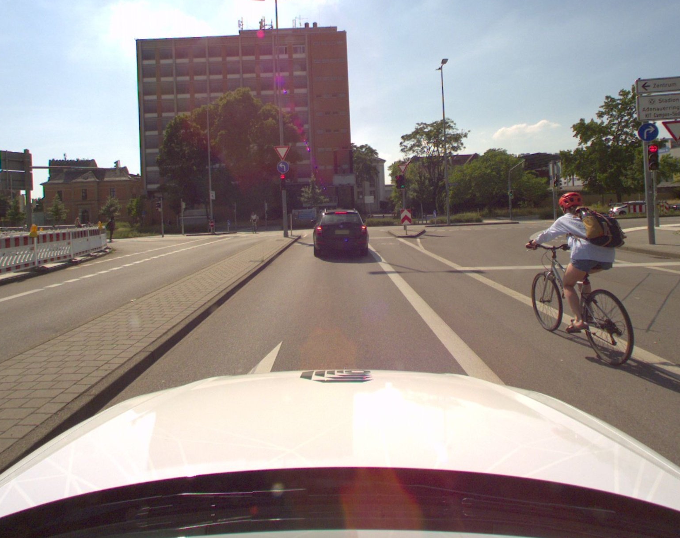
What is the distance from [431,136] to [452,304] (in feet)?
232

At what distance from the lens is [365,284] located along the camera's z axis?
8441mm

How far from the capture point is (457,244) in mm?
17016

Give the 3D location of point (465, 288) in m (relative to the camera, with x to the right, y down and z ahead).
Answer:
(2.30, 0.33, 8.07)

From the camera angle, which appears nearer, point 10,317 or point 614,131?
point 10,317

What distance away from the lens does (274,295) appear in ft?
24.6

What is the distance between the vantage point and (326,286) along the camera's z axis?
8372mm

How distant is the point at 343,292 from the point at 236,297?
185cm

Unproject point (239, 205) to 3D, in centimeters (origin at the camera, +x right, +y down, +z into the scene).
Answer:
(-1409, -865, 5879)

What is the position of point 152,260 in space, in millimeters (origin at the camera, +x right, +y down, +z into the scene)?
(-6326, -299, 14391)

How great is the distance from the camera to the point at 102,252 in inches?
725

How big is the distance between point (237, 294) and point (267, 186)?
2114 inches

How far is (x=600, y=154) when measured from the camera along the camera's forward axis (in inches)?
2012

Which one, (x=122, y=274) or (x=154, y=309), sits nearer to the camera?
(x=154, y=309)

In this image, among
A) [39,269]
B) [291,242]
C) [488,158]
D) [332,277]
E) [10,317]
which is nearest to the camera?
[10,317]

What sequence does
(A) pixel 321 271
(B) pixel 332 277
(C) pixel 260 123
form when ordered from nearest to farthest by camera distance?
(B) pixel 332 277
(A) pixel 321 271
(C) pixel 260 123

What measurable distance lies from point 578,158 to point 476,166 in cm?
1471

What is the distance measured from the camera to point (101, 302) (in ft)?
24.3

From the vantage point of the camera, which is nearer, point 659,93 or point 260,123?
point 659,93

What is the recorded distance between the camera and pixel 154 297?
276 inches

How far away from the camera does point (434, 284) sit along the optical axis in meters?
8.41

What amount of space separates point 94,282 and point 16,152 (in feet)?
74.0

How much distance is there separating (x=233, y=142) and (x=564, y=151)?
1710 inches
